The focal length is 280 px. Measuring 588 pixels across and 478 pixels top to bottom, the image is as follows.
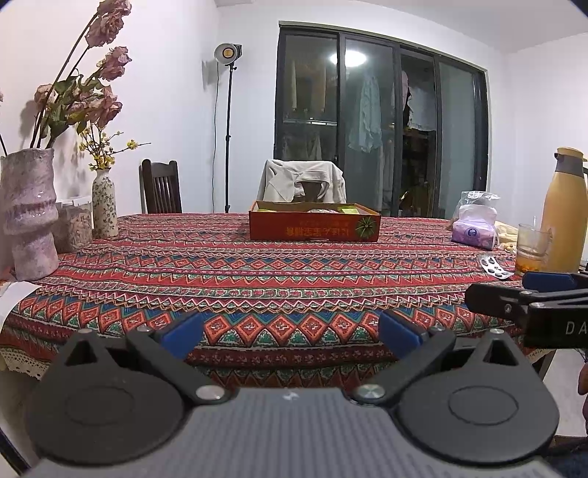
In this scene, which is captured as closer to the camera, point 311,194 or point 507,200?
point 311,194

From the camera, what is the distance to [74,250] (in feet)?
1.65

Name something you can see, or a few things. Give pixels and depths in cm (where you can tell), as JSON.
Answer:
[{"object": "yellow flask", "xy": [564, 209]}, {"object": "shallow red cardboard box", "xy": [314, 227], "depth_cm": 65.6}, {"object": "patterned red tablecloth", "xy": [257, 279], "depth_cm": 42.9}]

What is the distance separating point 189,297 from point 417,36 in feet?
9.89

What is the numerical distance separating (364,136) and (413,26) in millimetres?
1385

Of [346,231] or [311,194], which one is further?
[311,194]

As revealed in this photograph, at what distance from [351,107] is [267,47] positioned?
1072mm

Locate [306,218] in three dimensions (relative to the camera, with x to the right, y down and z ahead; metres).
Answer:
(0.034, -0.061, 0.647)

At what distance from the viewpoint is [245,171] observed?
2.16m

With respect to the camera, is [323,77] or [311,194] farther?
[323,77]

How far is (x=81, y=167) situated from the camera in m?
0.62

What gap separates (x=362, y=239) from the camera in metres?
0.67

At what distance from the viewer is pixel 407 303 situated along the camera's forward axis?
0.35 meters

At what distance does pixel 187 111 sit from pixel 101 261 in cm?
143.3

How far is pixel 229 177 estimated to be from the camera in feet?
7.01

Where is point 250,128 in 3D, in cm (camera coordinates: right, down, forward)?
(-34.2, -94.6, 208.7)

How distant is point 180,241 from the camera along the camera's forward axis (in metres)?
0.61

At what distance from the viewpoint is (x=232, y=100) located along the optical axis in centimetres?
200.2
